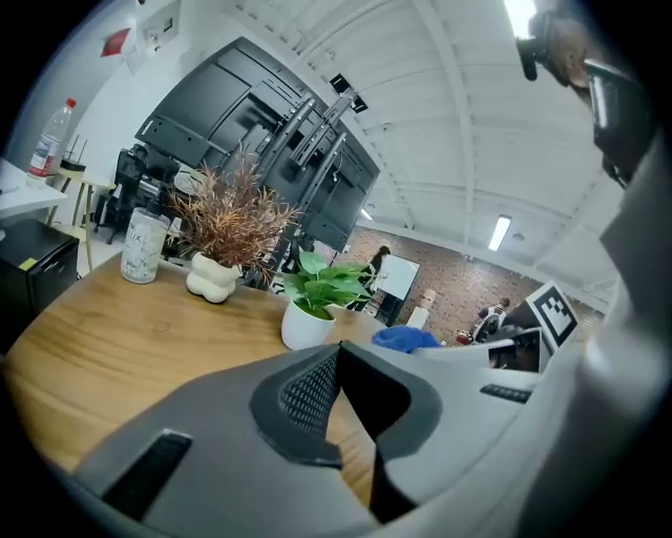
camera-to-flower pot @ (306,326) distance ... 0.26 m
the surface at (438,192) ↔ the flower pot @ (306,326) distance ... 3.14 m
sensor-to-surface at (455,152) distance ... 1.51 m
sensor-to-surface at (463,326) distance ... 2.56 m
